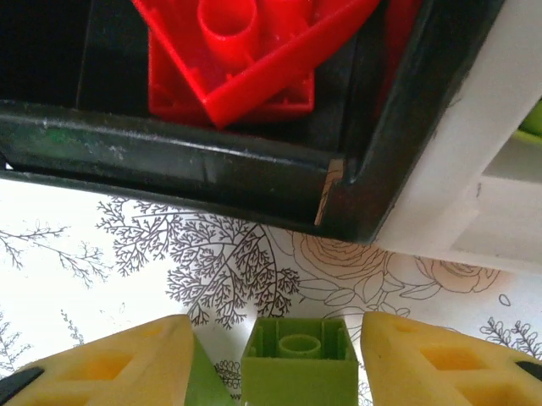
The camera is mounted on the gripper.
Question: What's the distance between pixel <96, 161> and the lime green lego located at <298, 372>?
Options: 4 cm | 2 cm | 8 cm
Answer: 8 cm

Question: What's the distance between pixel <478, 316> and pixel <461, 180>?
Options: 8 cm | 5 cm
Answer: 8 cm

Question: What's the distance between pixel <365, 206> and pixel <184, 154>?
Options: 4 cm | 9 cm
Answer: 4 cm

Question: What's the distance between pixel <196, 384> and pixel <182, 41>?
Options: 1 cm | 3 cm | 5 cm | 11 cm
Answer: 11 cm

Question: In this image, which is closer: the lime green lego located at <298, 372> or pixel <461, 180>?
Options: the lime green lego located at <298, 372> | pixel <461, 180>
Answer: pixel <461, 180>

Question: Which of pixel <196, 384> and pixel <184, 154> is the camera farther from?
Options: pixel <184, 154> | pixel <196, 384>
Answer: pixel <196, 384>

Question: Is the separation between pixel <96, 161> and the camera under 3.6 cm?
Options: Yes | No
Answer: No

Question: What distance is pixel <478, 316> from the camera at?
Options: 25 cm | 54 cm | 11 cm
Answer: 11 cm

